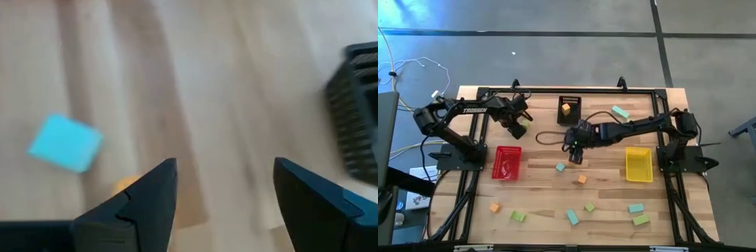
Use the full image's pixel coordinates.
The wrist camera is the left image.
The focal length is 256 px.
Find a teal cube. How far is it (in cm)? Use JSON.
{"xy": [65, 142], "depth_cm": 16.8}
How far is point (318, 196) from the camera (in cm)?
7.1
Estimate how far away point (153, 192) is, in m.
0.075
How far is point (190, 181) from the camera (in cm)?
19.9
